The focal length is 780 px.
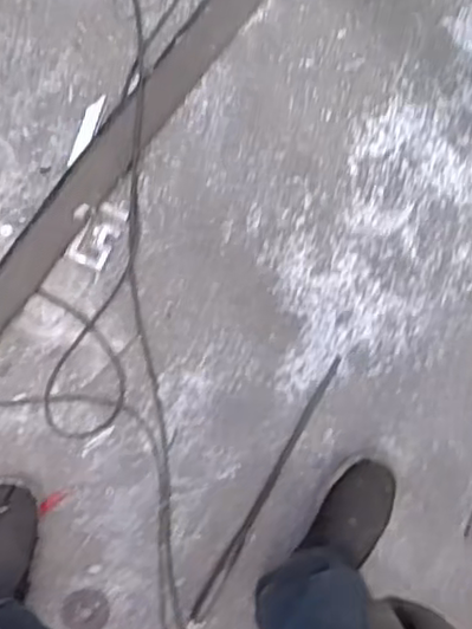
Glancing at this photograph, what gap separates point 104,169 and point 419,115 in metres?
0.457

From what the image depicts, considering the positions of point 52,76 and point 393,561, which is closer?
point 52,76

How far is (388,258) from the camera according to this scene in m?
1.119

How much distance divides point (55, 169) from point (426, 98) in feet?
1.769

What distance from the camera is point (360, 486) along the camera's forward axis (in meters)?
1.095

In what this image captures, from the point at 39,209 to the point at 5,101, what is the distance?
0.507 ft

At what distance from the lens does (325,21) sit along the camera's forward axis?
3.534 ft

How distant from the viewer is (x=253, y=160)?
1087 mm

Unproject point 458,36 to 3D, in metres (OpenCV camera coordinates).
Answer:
(0.325, -0.406, 1.099)

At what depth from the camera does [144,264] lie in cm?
109.0

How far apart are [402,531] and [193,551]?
30.8 centimetres

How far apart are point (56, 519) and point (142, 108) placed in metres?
0.586

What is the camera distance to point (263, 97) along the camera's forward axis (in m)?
1.078

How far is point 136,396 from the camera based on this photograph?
110.9 cm

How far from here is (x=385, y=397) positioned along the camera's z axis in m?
1.145

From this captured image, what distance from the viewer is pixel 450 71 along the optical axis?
1.103 m

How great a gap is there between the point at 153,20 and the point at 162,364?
18.81 inches

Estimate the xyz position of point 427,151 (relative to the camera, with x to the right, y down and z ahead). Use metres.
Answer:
(0.280, -0.237, 1.113)

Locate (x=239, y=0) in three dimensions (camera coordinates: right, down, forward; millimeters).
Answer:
(5, -440, 1064)
